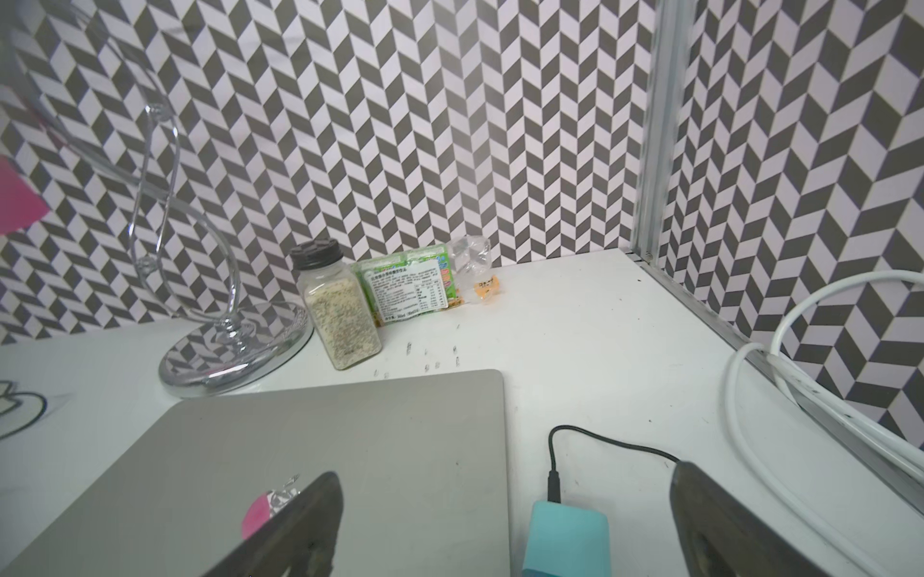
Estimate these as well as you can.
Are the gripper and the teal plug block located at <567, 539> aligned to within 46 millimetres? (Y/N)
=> N
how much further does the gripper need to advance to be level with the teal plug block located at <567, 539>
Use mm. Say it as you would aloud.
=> Thirty-two millimetres
